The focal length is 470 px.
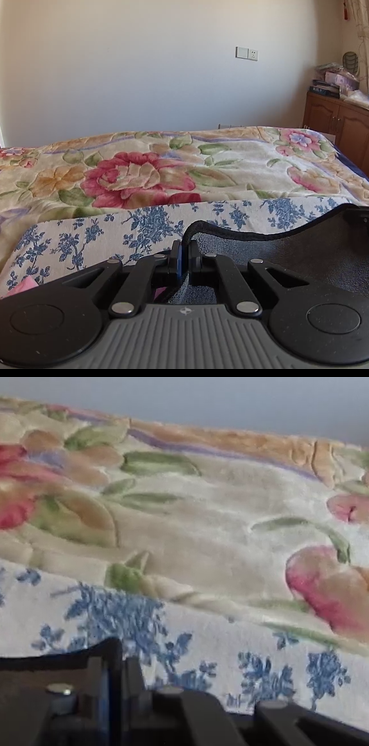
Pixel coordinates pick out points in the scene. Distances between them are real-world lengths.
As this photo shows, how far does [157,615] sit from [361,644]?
0.513 feet

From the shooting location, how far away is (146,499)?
20.14 inches

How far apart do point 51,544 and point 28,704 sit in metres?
0.336

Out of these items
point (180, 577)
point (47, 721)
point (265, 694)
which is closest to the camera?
point (47, 721)

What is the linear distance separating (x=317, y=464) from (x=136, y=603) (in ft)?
1.402

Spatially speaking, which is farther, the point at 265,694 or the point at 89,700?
the point at 265,694

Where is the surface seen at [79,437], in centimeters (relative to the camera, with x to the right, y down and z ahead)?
(-13.9, -16.7, 61.5)

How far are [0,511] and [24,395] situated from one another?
115.3 centimetres

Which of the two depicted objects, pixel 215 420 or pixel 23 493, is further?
pixel 215 420

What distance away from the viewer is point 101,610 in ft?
0.967

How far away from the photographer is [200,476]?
0.573 metres

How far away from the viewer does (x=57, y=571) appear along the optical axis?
33.4 cm

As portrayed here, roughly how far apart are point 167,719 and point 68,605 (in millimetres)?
212

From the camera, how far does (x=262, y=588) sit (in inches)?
15.24

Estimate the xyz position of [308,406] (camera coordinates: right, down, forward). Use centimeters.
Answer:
(37.8, -45.3, 133.7)

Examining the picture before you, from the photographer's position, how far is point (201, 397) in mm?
1369

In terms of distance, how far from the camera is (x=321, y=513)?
1.752 feet

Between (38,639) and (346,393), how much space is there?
129.6cm

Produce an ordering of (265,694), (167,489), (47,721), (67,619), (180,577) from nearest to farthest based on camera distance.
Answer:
(47,721) → (265,694) → (67,619) → (180,577) → (167,489)

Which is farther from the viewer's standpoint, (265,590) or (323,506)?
(323,506)

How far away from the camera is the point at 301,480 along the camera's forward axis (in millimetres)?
590

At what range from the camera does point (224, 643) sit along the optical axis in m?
0.289

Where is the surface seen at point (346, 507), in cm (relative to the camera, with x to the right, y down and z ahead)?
(20.1, -6.6, 56.5)
